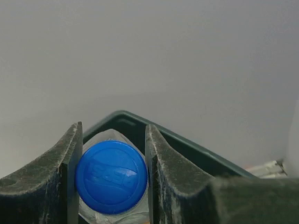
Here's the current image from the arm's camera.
### Say whether the plain pale wall at pixel (113, 18) sits closer to the lens than the spot at pixel (213, 185) does.
No.

### Say whether the dark green bin at pixel (196, 152) sits closer to the lens than the spot at pixel (53, 54) does.
Yes.

### Say whether the spot at pixel (39, 32) sits closer to the lens than the spot at pixel (198, 57) does.
Yes.

